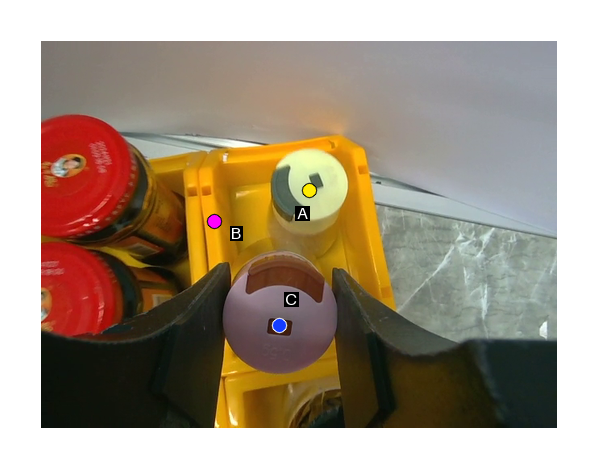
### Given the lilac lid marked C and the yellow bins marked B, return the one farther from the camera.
the yellow bins

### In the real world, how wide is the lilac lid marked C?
4.3 cm

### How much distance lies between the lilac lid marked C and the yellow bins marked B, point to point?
12.0 cm

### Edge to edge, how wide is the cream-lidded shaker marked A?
4.2 cm

